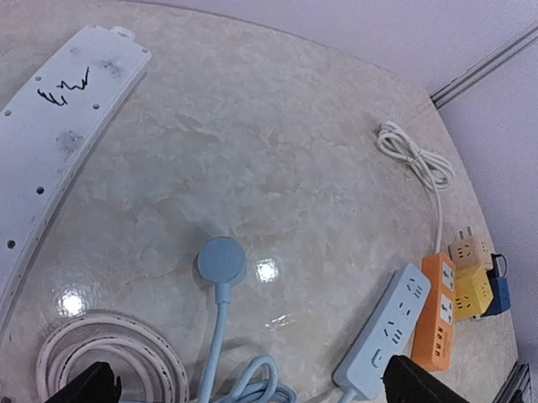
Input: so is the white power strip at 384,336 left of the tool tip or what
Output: No.
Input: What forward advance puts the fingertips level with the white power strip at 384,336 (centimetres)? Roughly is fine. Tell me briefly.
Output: Close to 14 cm.
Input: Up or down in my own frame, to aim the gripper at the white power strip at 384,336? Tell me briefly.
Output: It's down in the gripper's frame.
